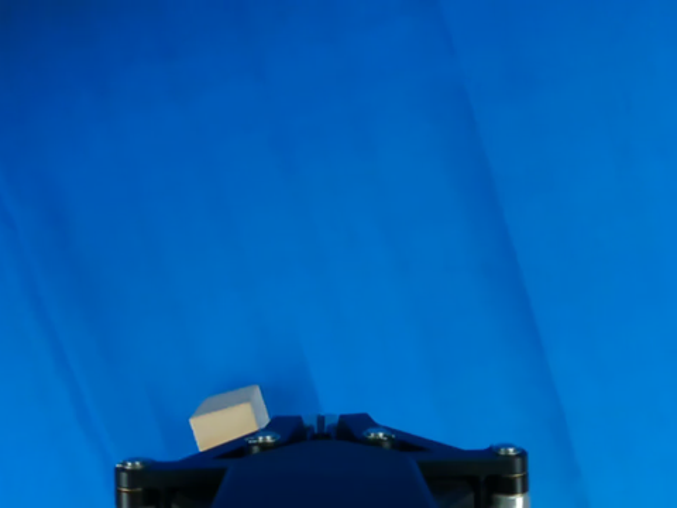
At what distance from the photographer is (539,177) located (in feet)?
1.050

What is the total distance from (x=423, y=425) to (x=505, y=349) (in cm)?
5.9

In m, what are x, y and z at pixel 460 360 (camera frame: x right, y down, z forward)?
(0.064, 0.056, 0.333)

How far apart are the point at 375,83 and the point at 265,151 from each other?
0.210 ft

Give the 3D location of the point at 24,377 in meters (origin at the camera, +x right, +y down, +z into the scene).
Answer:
(-0.169, 0.066, 0.340)

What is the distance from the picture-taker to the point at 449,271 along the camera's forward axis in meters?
0.327

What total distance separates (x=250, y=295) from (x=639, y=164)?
0.673 ft

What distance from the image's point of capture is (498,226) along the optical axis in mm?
323

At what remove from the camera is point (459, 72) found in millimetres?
315

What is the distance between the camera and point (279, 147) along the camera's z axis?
321 millimetres

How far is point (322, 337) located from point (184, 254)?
84mm

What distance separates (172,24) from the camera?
0.315m

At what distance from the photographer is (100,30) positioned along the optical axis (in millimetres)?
316

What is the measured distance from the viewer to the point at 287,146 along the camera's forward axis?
1.053ft

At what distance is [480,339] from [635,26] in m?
0.169

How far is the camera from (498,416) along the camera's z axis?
1.102 feet

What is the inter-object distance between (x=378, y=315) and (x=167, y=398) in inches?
4.80

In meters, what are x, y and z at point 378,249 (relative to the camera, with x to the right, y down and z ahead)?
(0.021, -0.003, 0.326)
